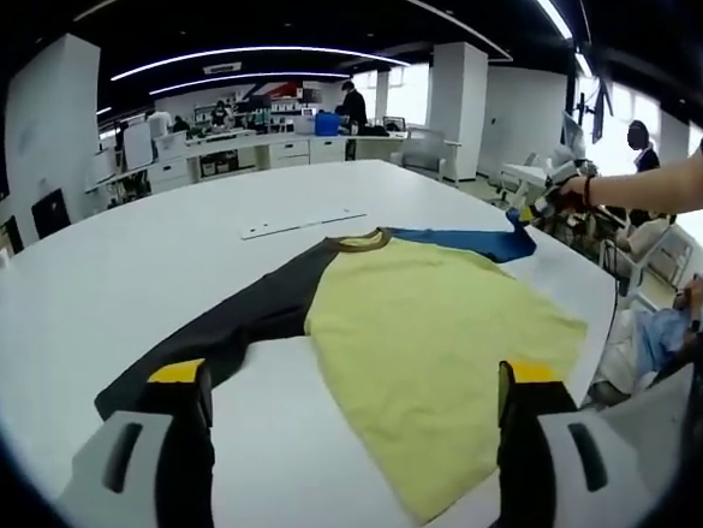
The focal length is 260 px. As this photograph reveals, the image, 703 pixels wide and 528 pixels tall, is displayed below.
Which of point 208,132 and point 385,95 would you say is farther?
point 385,95

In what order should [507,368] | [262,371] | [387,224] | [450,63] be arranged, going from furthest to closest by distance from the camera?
[450,63] > [387,224] > [262,371] > [507,368]

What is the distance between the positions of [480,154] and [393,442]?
214.33 inches

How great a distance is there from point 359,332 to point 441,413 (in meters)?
0.13

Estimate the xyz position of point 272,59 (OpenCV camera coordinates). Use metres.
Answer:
(-1.923, -4.907, 4.413)

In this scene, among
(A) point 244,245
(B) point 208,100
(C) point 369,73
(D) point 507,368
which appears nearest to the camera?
(D) point 507,368

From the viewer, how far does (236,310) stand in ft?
1.02

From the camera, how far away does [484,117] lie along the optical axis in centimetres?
392.5

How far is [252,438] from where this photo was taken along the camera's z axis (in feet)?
0.58

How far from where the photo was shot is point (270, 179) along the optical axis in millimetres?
866

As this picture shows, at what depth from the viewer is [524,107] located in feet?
10.27

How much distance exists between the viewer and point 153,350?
0.24 m

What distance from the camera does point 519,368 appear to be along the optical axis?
0.278ft

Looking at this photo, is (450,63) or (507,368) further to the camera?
(450,63)

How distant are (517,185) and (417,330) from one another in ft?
10.18

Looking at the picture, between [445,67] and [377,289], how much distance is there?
4.74 metres

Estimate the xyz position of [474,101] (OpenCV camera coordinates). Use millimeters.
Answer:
(2127, -2793, 3351)

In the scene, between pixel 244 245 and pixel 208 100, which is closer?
pixel 244 245

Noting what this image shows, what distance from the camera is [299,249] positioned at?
460 millimetres

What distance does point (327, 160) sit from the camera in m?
2.45

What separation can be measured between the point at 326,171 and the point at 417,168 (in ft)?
6.88

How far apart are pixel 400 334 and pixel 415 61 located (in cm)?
615.6

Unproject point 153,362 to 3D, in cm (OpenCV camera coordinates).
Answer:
(-24.0, 12.1, 22.0)
